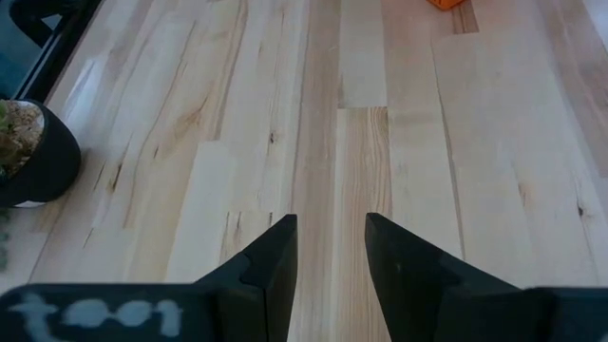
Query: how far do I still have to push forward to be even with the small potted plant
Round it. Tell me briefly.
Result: 15 cm along the approach axis.
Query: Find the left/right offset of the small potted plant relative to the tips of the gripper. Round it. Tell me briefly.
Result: Something like 23 cm to the left.
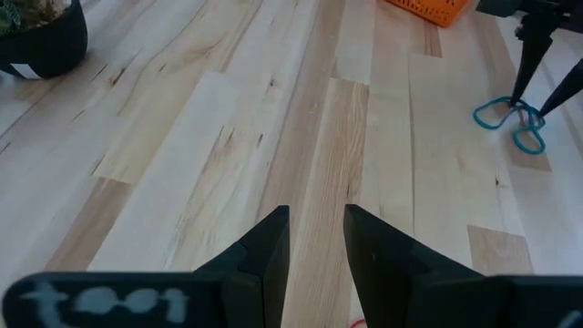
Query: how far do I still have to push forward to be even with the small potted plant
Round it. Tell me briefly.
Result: 18 cm along the approach axis.
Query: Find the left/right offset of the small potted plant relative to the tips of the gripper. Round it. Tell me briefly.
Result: Something like 22 cm to the left.
